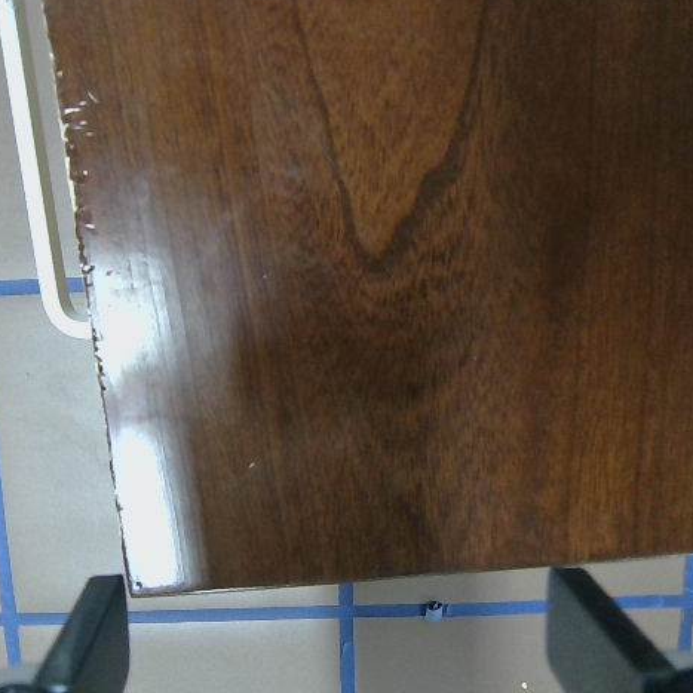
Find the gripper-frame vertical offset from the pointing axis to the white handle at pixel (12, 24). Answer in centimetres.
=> Up: 17.1 centimetres.
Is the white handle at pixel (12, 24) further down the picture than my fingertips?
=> No.
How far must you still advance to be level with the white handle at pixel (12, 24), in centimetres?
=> 13.9 centimetres.
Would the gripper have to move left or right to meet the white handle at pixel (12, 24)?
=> Left.
